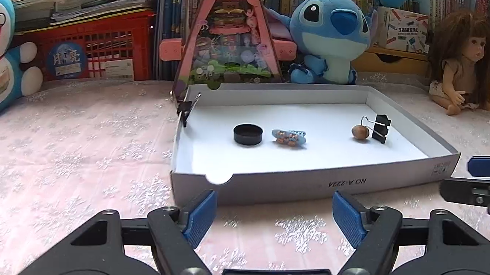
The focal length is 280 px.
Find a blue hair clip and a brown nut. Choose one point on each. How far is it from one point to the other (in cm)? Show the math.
Blue hair clip: at (289, 137), depth ≈ 31.0 cm
Brown nut: at (360, 131), depth ≈ 34.0 cm
Offset across the image ≈ 9.2 cm
Depth offset = 34.0 - 31.0 = 3.0 cm
Distance = √(offset across the image² + depth offset²) = √(9.2² + 3.0²) = 9.7 cm
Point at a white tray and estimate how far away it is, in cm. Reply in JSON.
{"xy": [315, 181], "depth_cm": 22.5}
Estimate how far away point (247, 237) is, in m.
0.19
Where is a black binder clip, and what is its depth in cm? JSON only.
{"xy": [380, 126], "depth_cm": 34.2}
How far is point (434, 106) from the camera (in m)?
0.51
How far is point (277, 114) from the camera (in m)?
0.40
